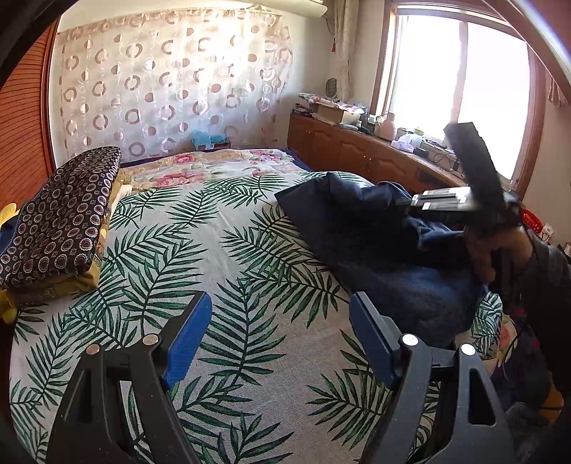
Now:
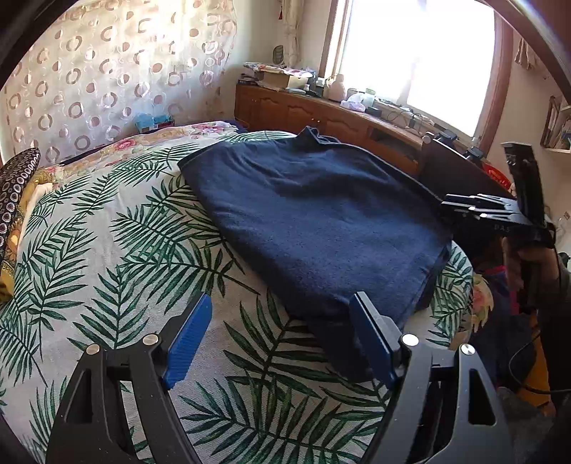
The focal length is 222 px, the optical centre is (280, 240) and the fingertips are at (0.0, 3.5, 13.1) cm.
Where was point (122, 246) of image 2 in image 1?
[239, 261]
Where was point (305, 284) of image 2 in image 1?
[388, 304]
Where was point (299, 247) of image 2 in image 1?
[383, 276]
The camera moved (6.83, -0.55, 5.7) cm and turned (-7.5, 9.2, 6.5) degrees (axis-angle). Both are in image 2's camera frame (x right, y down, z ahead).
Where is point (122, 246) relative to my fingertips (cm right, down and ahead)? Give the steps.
Match in image 1: (239, 261)
Lens distortion: too large to triangulate
Estimated depth ≈ 17.0 cm
Right of the camera ≈ -14.8 cm
Down from the camera ≈ 0.5 cm
Offset = (right, down, depth) - fingertips = (-14.8, 0.5, 17.0) - (0.0, 3.5, 13.1) = (-14.8, -3.0, 3.9) cm
Between the fingers? no
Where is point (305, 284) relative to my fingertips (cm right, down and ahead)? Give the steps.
Match in image 1: (388, 304)
Lens distortion: too large to triangulate
Estimated depth ≈ 14.2 cm
Right of the camera = (x - centre x) * depth / focal length = (305 - 280) * 14.2 / 222 = 1.6 cm
Down from the camera = (y - centre y) * depth / focal length = (284 - 240) * 14.2 / 222 = 2.8 cm
Offset = (right, down, depth) - fingertips = (1.6, 2.8, 14.2) - (0.0, 3.5, 13.1) = (1.6, -0.7, 1.1) cm
Between the fingers? maybe
